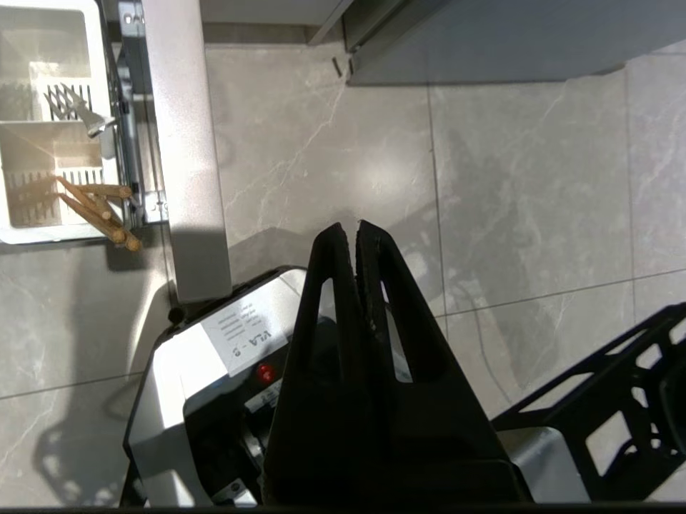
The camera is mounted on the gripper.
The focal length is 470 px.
farther of pixel (345,198) and pixel (613,329) ... pixel (613,329)
pixel (500,253) → pixel (467,320) length ... 0.183 m
pixel (643,124) camera distance ... 1.261 m
nearest to cam (pixel (500,253)|pixel (257,157)) ... pixel (257,157)
pixel (357,188) distance to camera ... 1.014 m
point-to-point distance pixel (643,124)–pixel (257,157) ... 1.021 m
